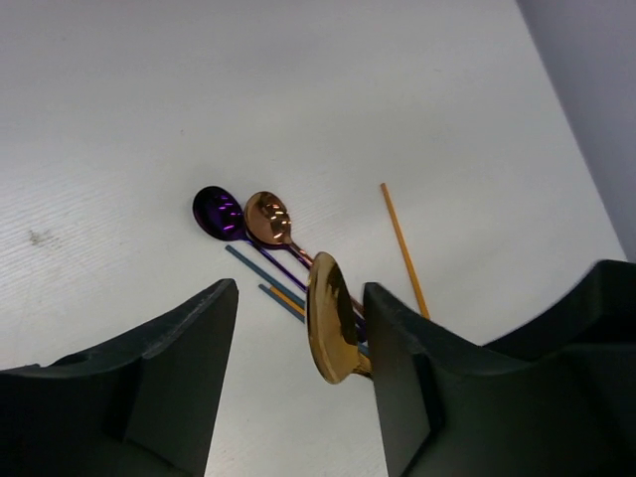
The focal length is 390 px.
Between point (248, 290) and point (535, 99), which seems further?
point (535, 99)

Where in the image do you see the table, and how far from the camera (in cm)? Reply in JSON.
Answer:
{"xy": [149, 119], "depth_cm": 32.8}

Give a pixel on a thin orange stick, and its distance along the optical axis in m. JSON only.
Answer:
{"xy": [402, 248], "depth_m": 0.403}

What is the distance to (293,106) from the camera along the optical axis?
0.377 metres

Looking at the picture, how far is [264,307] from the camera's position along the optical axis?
1.141ft

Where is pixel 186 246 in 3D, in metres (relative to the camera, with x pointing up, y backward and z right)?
(-0.002, -0.329, -0.108)

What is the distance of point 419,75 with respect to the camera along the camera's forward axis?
436 mm

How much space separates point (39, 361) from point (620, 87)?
69.8cm

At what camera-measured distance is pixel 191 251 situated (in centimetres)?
33.0

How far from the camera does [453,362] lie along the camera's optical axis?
7.2 cm

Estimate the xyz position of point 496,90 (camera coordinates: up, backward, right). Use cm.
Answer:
(19.0, -47.6, 22.6)

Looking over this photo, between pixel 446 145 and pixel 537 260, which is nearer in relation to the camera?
pixel 446 145

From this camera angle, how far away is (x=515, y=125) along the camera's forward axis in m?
0.482

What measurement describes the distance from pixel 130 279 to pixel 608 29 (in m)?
0.619

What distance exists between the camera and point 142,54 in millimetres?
331

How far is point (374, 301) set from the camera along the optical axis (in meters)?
0.127

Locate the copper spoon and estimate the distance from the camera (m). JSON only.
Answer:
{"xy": [266, 217], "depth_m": 0.329}

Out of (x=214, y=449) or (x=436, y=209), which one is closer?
(x=214, y=449)

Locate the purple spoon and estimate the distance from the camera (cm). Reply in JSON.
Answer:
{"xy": [217, 212], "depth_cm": 31.5}
